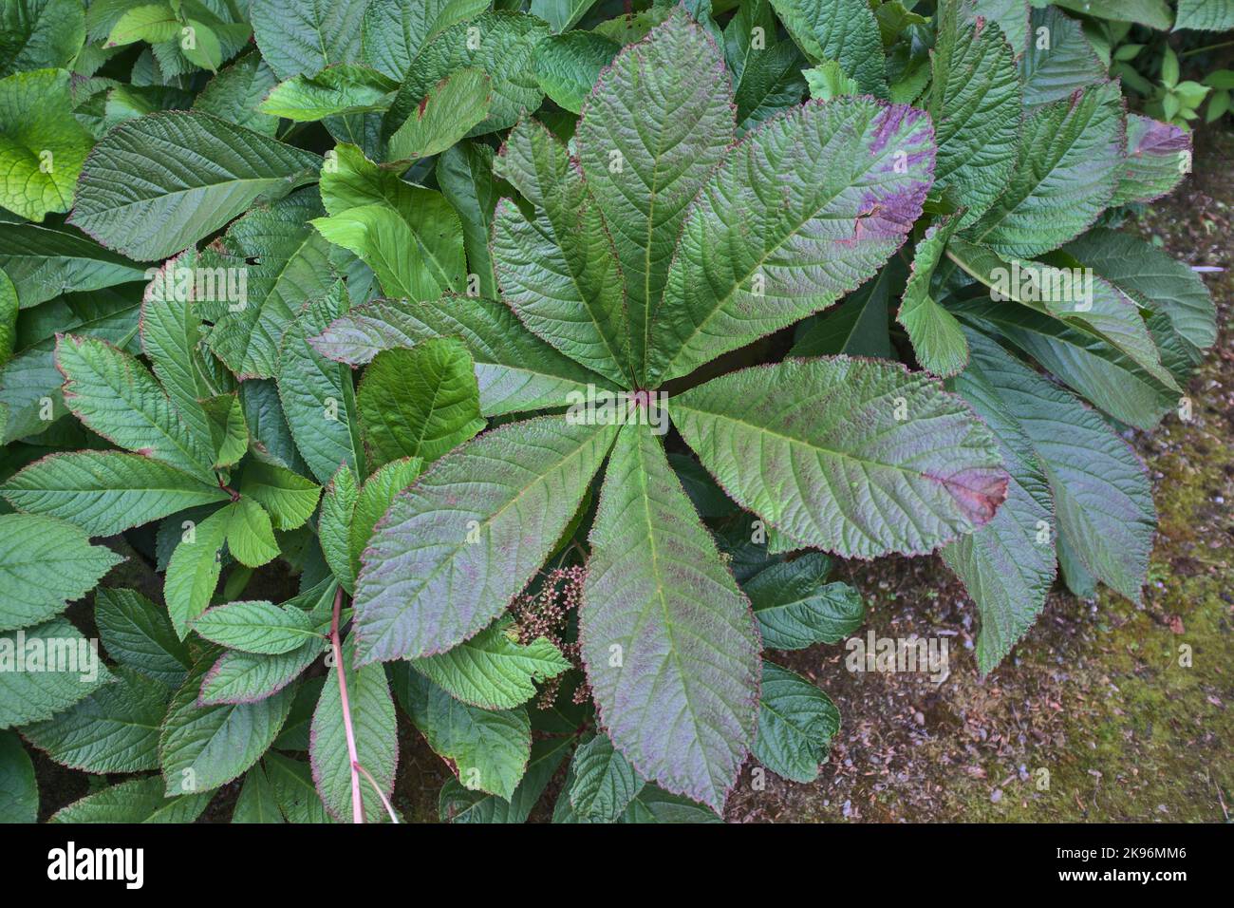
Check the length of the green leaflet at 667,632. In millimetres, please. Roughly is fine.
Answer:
240mm
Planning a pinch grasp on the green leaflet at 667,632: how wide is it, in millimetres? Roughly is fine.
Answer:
104mm
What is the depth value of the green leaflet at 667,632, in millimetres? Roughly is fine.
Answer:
742mm
